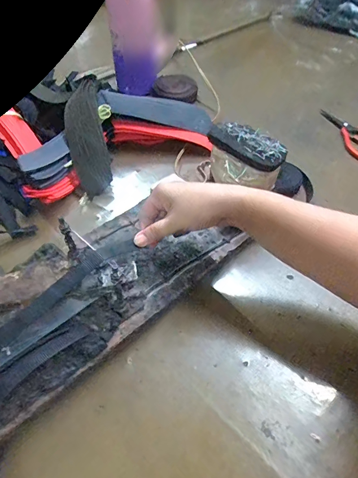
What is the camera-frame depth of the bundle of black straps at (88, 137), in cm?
53.8
